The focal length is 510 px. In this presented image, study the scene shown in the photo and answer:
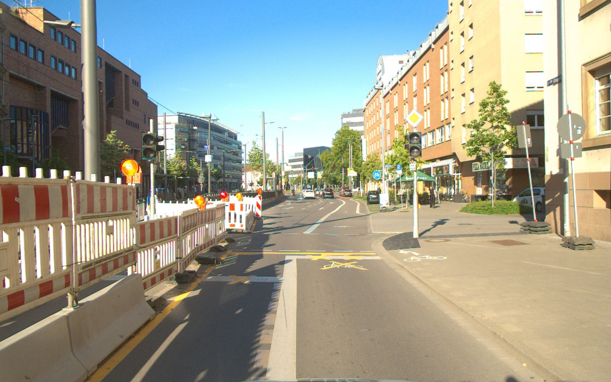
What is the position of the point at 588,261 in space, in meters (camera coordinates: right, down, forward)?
(5.06, 1.27, 9.35)

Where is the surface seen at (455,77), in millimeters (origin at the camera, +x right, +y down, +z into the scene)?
(14074, -10263, 50003)

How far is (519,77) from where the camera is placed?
38.7 metres

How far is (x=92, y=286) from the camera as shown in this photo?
472 cm

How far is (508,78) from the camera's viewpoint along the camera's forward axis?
3876 cm

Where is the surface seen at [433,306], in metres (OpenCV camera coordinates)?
(1.62, 1.49, 6.77)

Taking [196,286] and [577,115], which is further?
[577,115]

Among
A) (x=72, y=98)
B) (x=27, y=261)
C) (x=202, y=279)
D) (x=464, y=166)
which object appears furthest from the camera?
(x=72, y=98)

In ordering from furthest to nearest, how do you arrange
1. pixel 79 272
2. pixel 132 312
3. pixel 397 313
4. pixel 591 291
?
pixel 591 291, pixel 397 313, pixel 132 312, pixel 79 272

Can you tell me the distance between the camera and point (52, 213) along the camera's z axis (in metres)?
4.00

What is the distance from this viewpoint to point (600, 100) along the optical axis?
12.8m

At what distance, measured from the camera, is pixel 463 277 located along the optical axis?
8.46 meters

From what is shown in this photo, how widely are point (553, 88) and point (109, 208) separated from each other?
13.3m

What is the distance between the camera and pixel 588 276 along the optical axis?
311 inches

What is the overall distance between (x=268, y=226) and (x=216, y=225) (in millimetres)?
9002

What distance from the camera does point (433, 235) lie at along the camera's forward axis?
1623cm

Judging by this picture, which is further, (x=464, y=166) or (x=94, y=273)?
(x=464, y=166)

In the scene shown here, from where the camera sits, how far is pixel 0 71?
48274mm

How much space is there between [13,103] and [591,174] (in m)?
56.1

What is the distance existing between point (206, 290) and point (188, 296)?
0.41 meters

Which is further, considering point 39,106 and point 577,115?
point 39,106

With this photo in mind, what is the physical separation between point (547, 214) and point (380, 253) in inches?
230

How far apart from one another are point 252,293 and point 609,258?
6.66 meters
